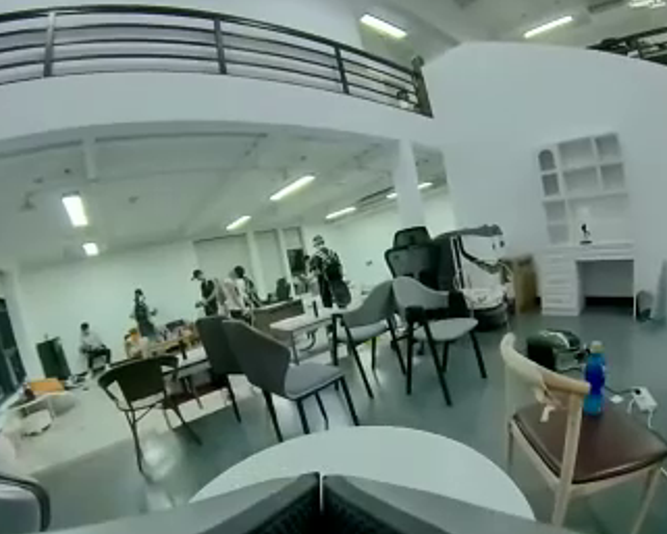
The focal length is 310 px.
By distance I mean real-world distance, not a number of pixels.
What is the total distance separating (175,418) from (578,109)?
5.20 meters

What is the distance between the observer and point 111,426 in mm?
2397

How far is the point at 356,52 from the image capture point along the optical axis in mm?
3932

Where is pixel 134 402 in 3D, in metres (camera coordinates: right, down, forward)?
(-1.239, 0.800, 1.605)

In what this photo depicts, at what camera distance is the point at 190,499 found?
1.22 metres

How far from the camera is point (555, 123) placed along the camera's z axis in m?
3.20

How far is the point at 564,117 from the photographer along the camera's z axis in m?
3.11

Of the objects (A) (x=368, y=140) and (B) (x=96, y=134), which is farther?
(A) (x=368, y=140)

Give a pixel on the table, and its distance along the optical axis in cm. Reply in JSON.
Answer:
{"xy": [364, 460], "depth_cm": 46.3}

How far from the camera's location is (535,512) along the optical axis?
829 mm

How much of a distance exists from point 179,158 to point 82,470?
3411 mm

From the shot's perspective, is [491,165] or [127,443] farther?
[491,165]

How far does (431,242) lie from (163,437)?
108.92 inches

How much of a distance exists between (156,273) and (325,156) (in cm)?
363.5

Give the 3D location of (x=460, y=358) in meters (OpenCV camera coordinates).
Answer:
(1.094, 0.758, 2.505)

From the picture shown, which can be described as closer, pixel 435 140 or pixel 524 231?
pixel 524 231

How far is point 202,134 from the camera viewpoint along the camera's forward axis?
3.16 m

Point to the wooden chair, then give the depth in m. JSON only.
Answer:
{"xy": [587, 445], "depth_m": 0.626}

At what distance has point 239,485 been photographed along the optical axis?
1.422 ft
